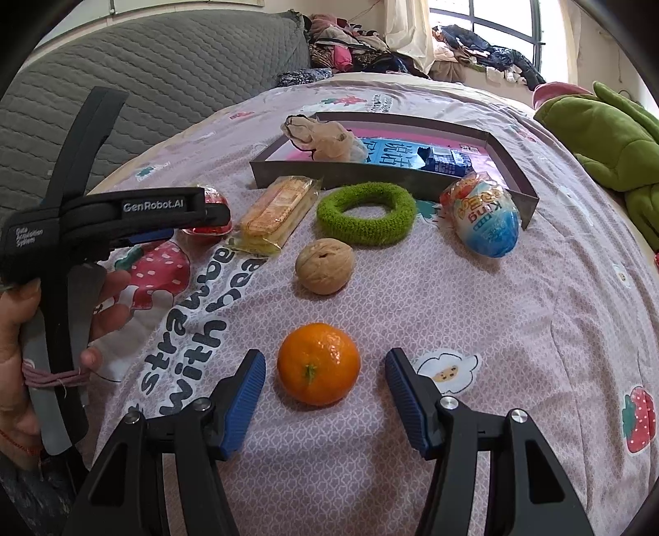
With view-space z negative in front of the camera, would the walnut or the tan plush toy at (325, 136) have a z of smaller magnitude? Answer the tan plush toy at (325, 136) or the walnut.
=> the walnut
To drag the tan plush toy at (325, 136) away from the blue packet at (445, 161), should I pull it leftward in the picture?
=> yes
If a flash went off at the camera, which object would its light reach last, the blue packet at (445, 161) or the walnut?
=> the blue packet
